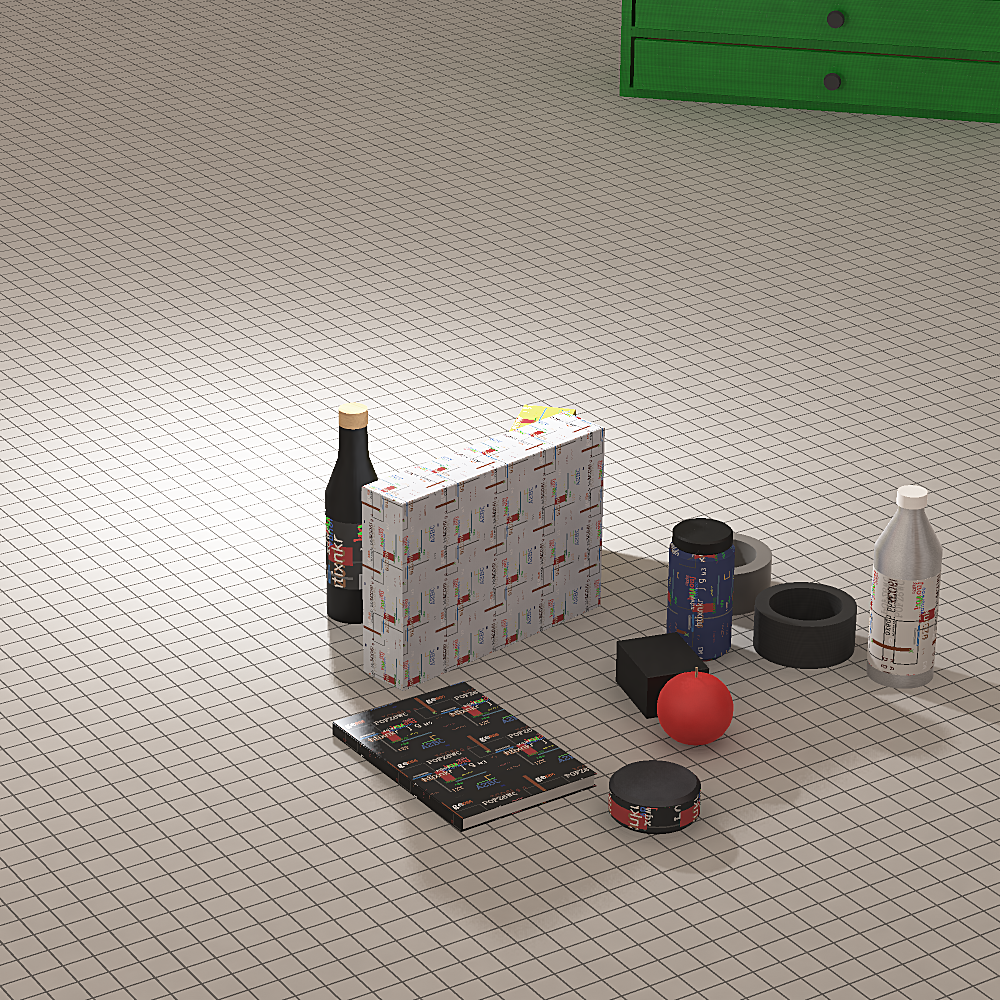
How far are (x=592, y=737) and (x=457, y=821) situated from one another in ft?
0.722

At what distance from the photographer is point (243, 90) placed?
16.351ft

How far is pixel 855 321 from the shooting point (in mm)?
4059

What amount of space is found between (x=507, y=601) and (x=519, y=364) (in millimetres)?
787

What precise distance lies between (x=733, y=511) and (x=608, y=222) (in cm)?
99.7

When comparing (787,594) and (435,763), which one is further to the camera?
(787,594)

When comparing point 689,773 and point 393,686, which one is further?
point 393,686

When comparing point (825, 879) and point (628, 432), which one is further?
point (628, 432)

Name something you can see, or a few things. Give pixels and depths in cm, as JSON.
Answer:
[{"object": "book", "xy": [463, 755], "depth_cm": 295.4}, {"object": "bottle", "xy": [347, 516], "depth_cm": 318.8}]

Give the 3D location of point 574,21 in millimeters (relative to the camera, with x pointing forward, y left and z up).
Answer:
(5377, -129, 828)

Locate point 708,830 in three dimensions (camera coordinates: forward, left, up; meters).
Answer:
(2.857, -0.192, -0.304)

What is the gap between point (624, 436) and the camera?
3701mm

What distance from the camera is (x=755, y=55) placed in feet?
16.029

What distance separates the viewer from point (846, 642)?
316.2 cm

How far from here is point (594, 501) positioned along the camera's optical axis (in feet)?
10.570

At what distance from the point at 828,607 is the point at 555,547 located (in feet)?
0.951

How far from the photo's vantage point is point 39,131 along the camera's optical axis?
477.6 cm

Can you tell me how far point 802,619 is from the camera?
323.1cm
